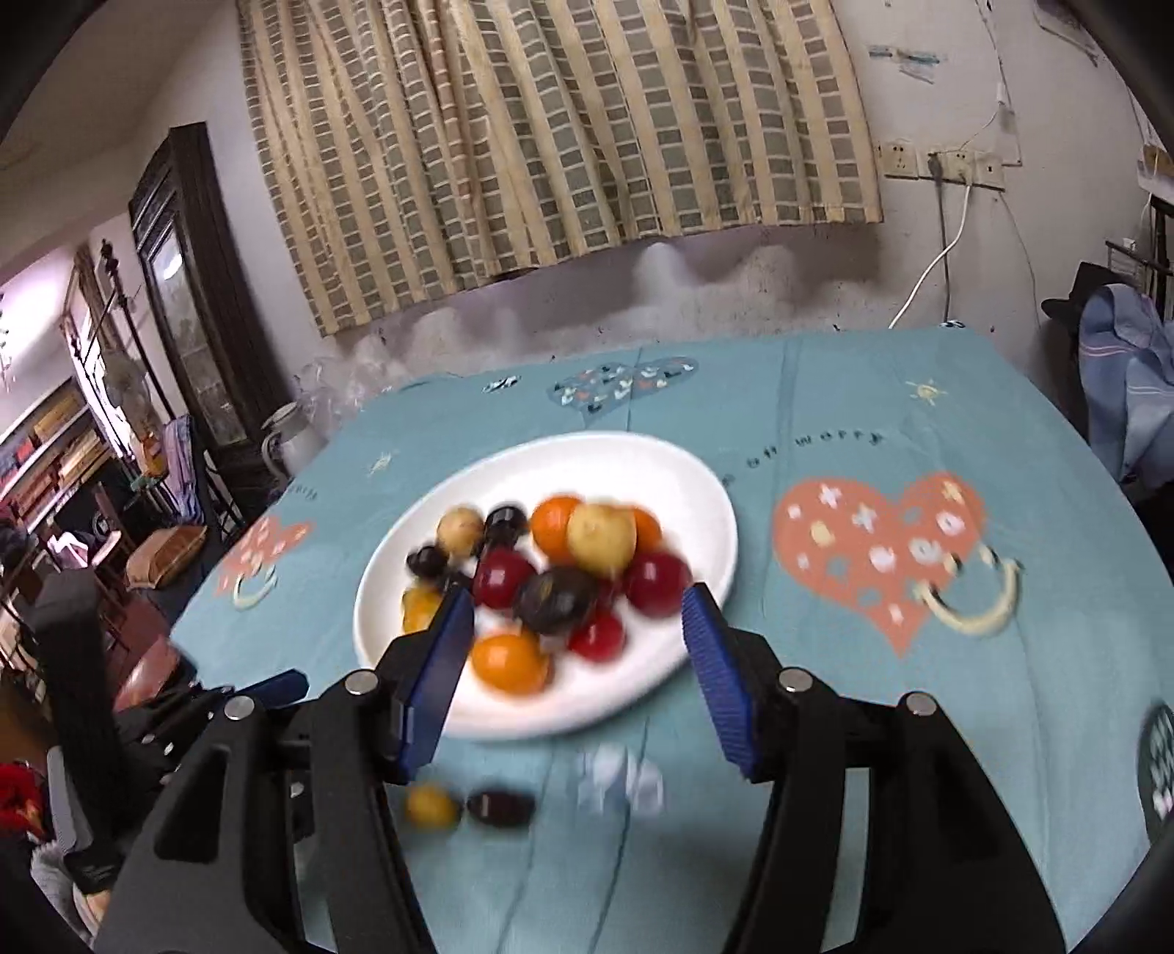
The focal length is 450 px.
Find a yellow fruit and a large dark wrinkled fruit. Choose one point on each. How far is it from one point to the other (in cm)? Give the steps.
Yellow fruit: pixel (601, 531), depth ≈ 22.4 cm
Large dark wrinkled fruit: pixel (552, 601), depth ≈ 21.3 cm
Offset in the image plane ≈ 4.1 cm
Depth offset = 22.4 - 21.3 = 1.1 cm
Distance = √(offset in the image plane² + depth offset²) = √(4.1² + 1.1²) = 4.2 cm
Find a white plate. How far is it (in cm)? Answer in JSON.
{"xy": [613, 465], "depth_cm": 35.3}
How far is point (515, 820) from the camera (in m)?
0.157
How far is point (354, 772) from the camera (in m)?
0.051
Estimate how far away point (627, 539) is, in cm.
22.7
